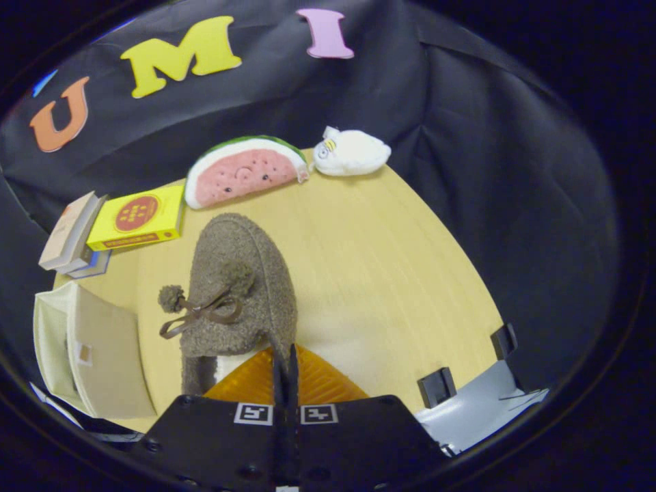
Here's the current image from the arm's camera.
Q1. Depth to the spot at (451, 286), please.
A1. 375mm, roughly.

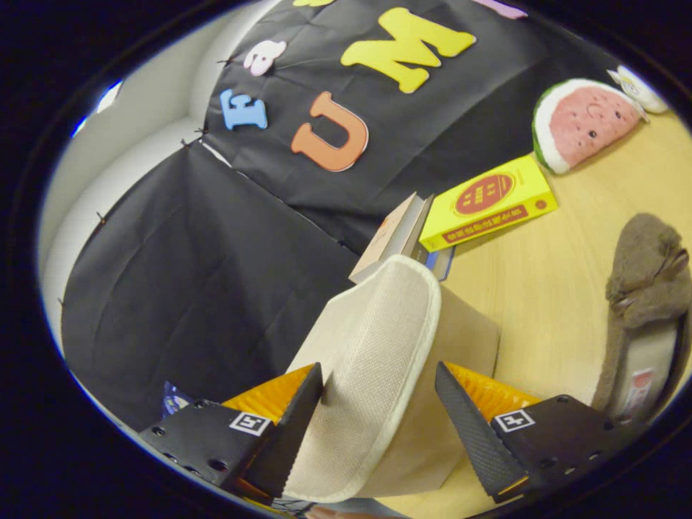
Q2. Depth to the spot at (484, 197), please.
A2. 358mm, roughly.

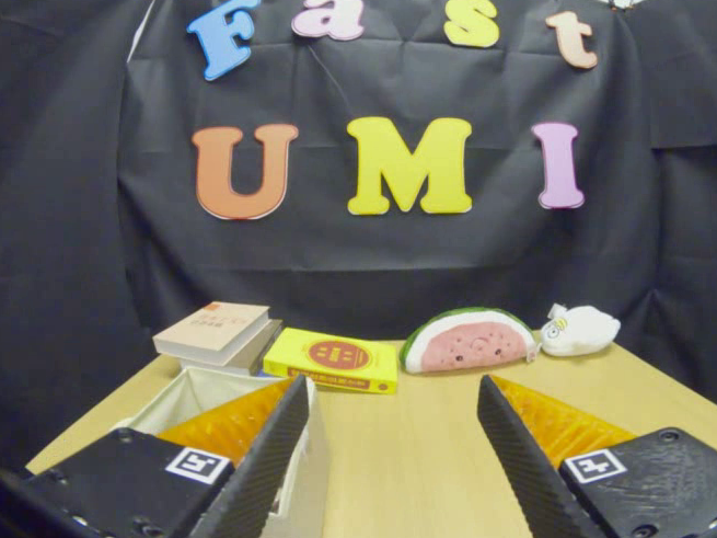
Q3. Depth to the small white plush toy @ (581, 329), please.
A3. 684mm, roughly.

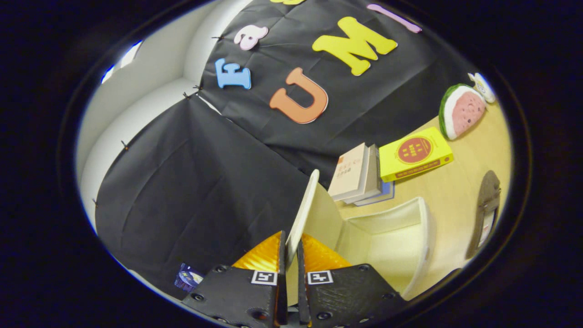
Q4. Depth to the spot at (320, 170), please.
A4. 1047mm, roughly.

